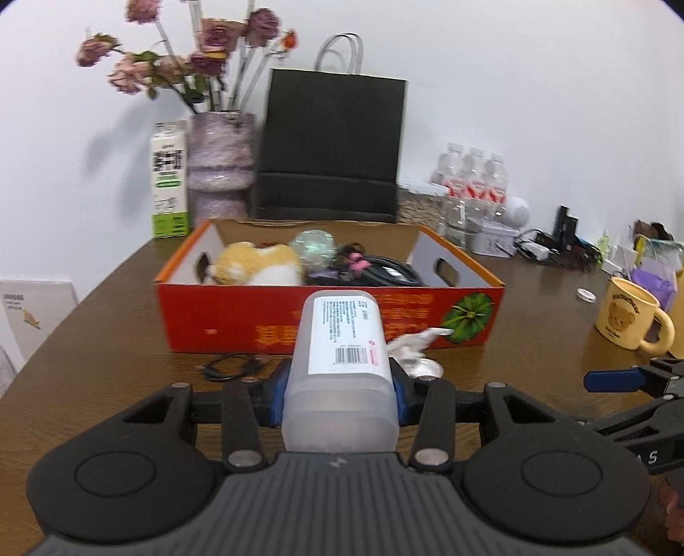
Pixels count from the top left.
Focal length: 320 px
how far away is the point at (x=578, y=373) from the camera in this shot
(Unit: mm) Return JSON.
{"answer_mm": 277}

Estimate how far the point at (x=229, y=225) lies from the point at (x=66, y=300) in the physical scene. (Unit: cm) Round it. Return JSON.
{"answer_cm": 70}

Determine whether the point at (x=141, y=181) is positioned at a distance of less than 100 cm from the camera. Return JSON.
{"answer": true}

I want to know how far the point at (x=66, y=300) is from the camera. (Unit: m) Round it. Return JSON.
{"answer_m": 0.69}

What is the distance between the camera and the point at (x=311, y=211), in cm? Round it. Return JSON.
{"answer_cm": 58}

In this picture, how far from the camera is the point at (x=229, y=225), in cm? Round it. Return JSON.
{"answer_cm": 45}

